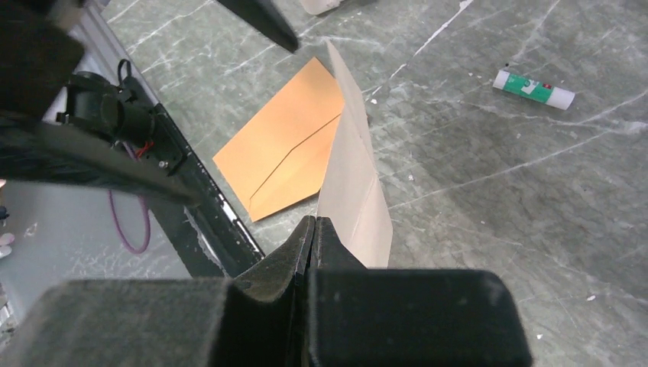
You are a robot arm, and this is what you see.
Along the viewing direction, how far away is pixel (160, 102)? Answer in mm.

560 millimetres

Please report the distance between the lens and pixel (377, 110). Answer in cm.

43.8 centimetres

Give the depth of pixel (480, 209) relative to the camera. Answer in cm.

38.9 centimetres

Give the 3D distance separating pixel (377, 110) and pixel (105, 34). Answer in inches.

21.5 inches

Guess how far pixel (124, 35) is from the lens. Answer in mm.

601 millimetres

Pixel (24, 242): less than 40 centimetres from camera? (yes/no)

no

